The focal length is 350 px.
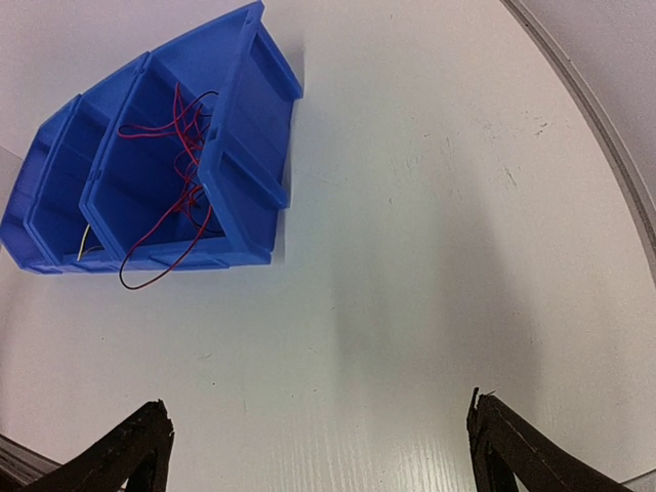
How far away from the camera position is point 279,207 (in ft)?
1.032

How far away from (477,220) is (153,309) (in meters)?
0.324

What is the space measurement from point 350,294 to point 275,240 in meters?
0.087

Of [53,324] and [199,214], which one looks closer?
[199,214]

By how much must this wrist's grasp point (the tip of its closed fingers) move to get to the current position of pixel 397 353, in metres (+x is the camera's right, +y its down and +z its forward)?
(0.056, 0.025, 0.149)

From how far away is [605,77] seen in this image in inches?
8.92

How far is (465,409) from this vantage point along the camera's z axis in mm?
211

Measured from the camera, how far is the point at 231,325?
30.1cm

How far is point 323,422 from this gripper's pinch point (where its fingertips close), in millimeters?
171

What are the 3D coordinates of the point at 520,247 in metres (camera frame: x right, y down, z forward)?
(0.148, 0.001, 0.233)

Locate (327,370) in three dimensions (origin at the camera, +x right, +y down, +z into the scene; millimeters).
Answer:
(5, 94, 257)

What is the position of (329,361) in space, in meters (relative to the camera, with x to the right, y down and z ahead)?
(0.007, 0.087, 0.259)

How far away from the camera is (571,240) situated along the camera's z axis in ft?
0.717

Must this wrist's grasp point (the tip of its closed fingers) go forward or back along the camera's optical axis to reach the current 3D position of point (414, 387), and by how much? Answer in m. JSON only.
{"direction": "forward", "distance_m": 0.136}

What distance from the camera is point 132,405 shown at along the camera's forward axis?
1.030 ft

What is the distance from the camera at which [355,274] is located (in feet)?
0.904

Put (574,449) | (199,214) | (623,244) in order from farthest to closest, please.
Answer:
(199,214)
(623,244)
(574,449)

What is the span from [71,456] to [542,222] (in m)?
0.587

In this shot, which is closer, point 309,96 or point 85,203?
point 85,203

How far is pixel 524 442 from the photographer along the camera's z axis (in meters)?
0.063

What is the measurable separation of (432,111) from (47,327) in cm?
59.5

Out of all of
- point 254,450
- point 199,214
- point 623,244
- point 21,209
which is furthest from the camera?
point 21,209

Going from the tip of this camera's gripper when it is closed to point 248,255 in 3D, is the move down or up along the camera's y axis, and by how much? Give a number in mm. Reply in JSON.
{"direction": "up", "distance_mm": 45}

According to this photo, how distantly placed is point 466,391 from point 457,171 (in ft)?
0.561

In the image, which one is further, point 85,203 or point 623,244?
point 85,203

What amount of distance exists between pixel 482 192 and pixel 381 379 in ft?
0.537

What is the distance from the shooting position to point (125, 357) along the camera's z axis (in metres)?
0.339
